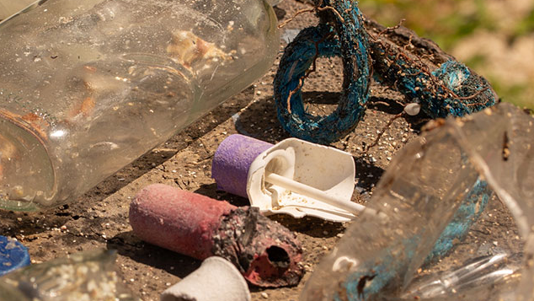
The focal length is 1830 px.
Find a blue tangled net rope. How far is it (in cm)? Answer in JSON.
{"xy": [365, 62], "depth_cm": 74.7}
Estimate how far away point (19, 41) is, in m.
0.75
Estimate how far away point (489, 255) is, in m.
0.68
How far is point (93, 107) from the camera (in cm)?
72.2
